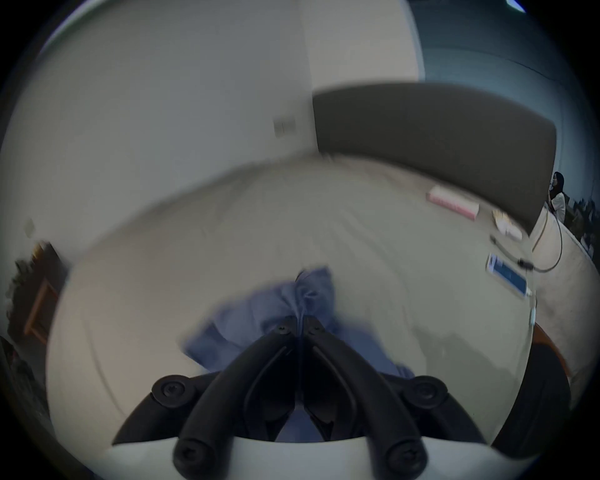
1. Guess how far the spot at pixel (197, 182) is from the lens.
96.9 centimeters
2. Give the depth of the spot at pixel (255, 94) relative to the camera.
86.7 centimeters
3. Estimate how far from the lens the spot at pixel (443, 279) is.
26.9 centimeters
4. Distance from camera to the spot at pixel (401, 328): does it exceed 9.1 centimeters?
yes
